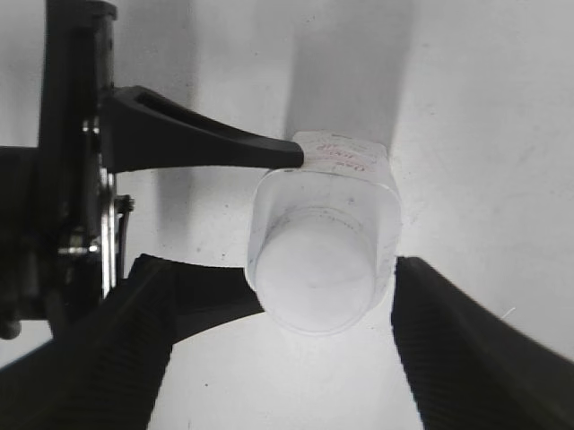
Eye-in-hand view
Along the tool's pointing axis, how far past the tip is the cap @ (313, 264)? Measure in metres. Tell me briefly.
The gripper's remaining advance to be level with the cap @ (313, 264) is 0.013 m.
